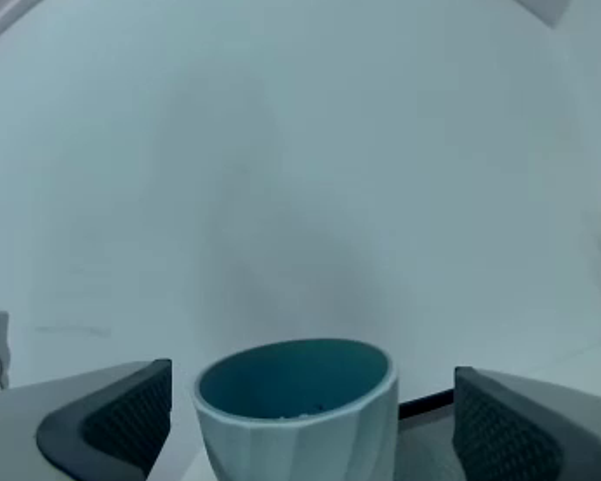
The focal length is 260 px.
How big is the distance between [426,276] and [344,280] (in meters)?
0.119

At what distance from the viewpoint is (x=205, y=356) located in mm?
375

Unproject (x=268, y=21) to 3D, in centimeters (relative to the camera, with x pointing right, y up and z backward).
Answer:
(-6.1, 39.9, -39.2)

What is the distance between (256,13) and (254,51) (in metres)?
0.101

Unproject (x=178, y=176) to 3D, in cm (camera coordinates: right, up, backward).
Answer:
(-19.6, 10.2, -39.1)

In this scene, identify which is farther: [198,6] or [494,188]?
[198,6]

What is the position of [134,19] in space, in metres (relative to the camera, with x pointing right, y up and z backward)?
(-0.380, 0.496, -0.427)

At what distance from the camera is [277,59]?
1.266ft

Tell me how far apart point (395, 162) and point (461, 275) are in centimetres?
19.4

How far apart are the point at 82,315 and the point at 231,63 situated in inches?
20.76

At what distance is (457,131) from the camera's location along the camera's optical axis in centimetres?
35.6

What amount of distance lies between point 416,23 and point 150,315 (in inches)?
27.04

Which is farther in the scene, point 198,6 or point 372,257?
point 198,6

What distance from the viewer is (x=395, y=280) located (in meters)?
0.356

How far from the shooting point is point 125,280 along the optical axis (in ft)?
1.286

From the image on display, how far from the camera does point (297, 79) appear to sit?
1.250ft

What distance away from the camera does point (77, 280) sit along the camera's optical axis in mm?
402

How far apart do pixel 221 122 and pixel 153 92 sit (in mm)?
164

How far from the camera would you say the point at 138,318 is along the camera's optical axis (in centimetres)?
38.7

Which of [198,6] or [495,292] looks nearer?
[495,292]

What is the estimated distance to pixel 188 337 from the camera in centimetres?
37.8
